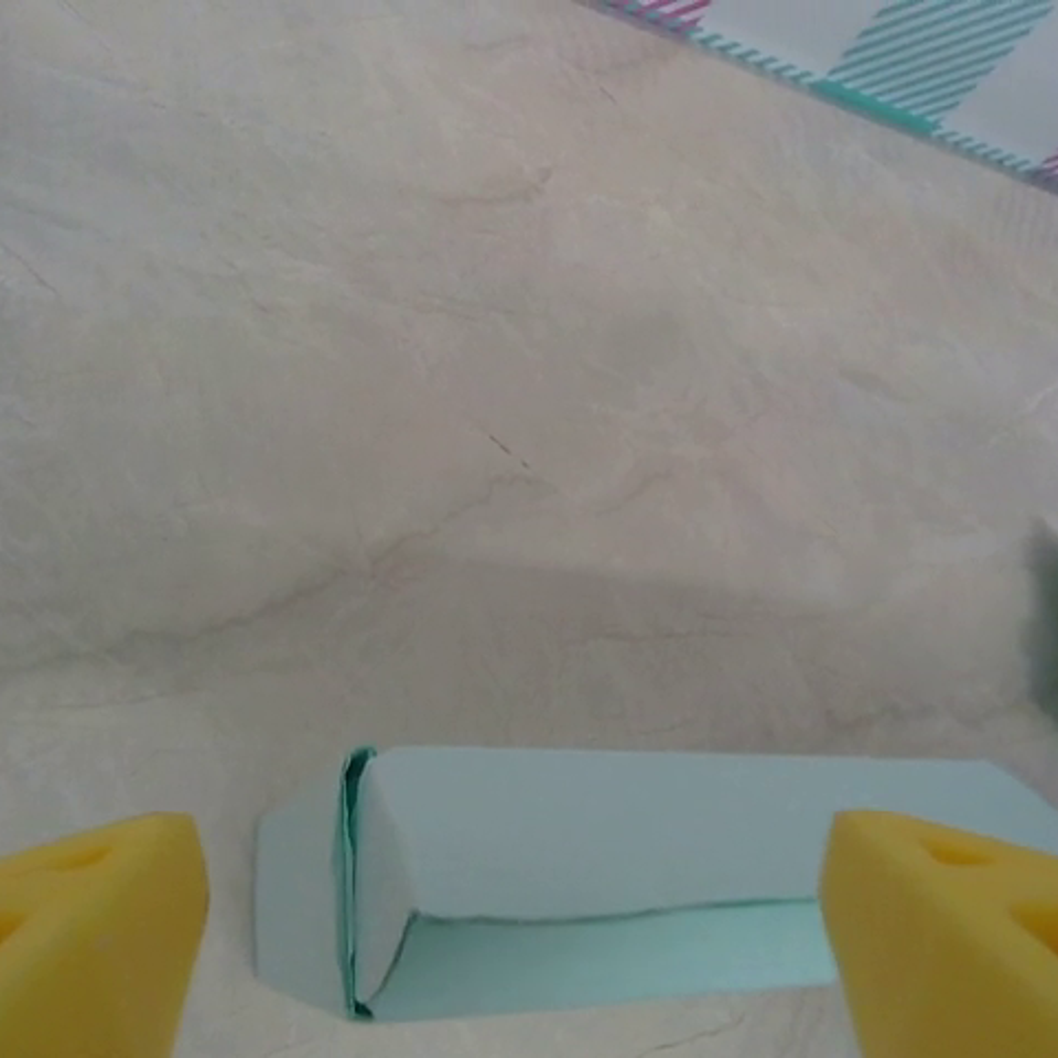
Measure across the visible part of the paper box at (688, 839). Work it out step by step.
Actual size: about 4.2 cm
Edges: (688, 754), (688, 995)
Apparent size = 995 - 754 = 241 px
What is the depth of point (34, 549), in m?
0.231
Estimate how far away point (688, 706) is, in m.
0.290
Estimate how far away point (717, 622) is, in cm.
30.8
